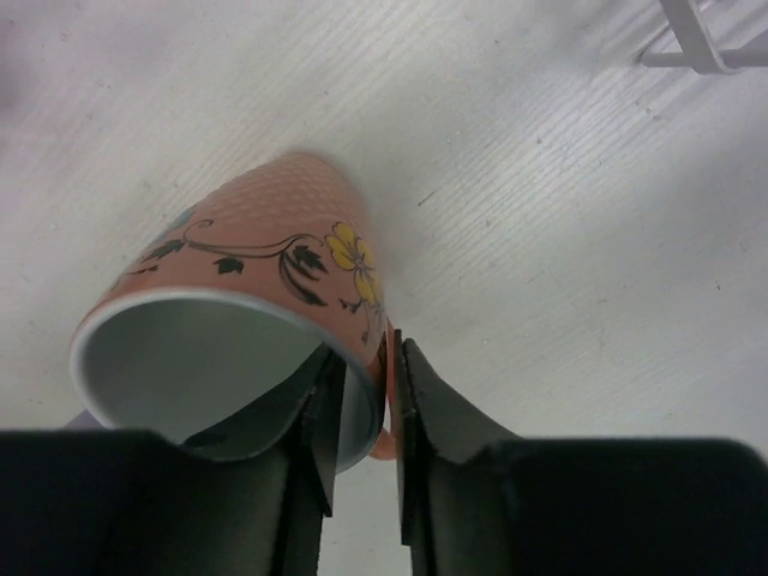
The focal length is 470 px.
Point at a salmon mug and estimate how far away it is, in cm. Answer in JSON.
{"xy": [262, 275], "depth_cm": 10.4}
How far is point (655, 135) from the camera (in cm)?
19.3
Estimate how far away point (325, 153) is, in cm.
19.9
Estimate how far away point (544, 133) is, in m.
0.194
